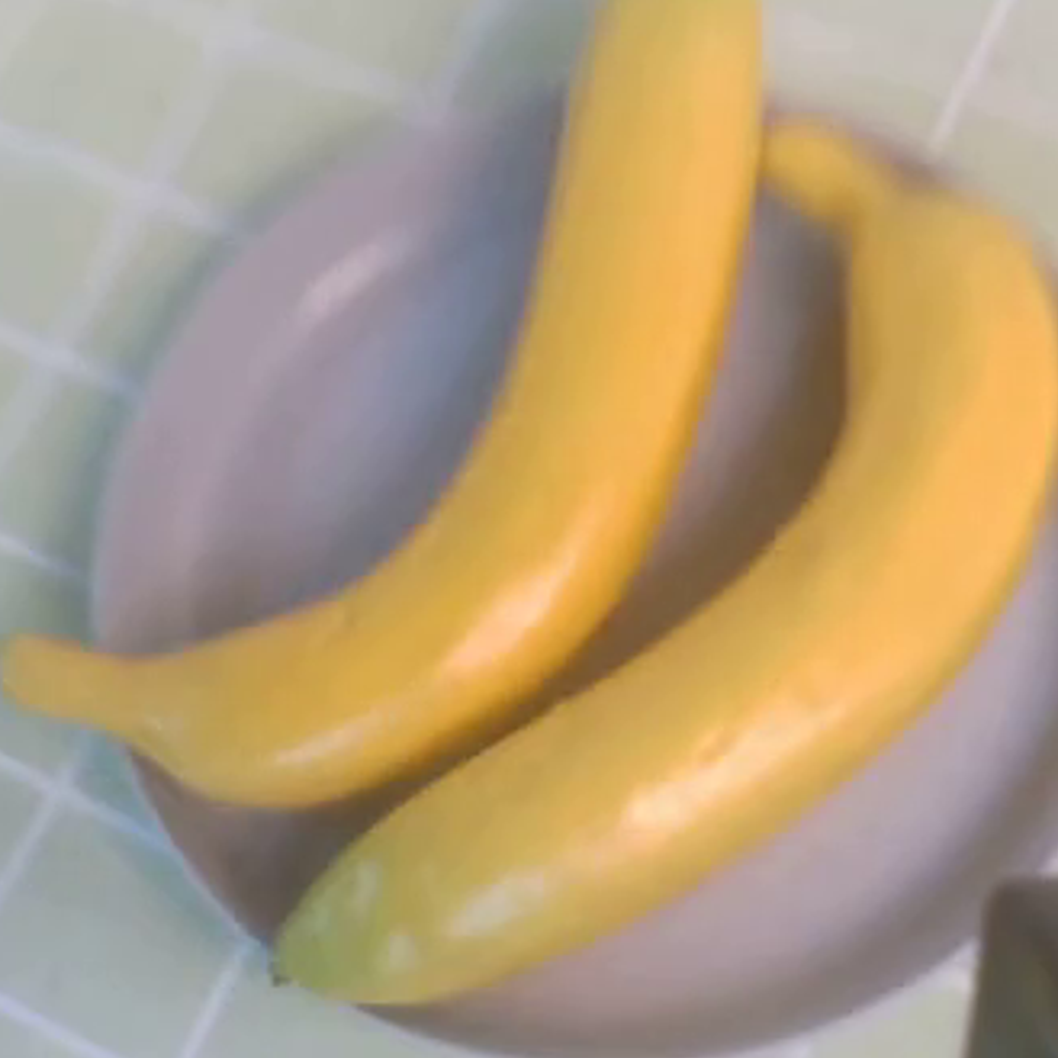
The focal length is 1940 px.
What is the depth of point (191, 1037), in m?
0.353
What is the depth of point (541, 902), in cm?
30.5
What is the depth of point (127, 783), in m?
0.371
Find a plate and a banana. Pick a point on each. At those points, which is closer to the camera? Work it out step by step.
Plate: pixel (313, 403), depth ≈ 37.9 cm
Banana: pixel (715, 738), depth ≈ 30.3 cm
Comparison: 30.3 < 37.9
Answer: banana
